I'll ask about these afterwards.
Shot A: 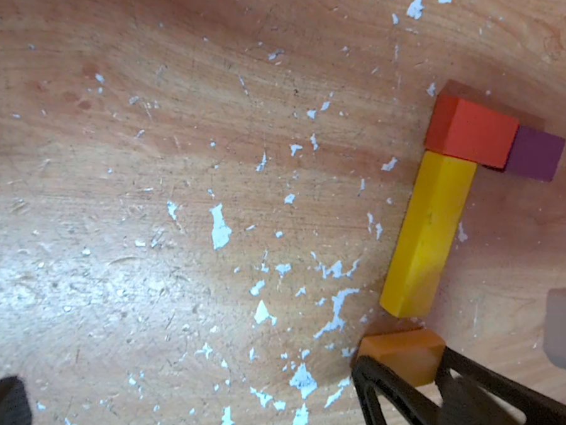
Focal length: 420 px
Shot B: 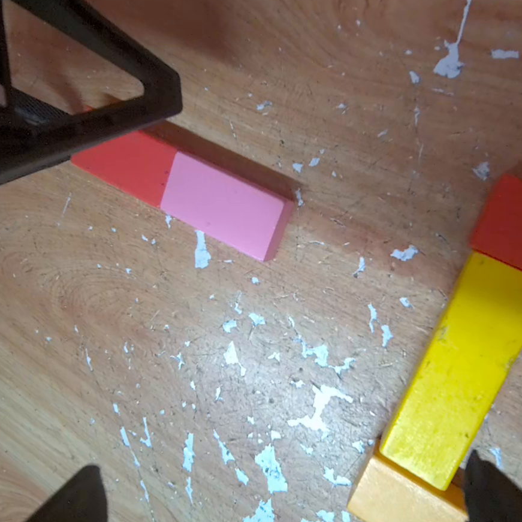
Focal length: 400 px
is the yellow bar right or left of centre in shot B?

Right

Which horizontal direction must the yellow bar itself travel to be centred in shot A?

Left

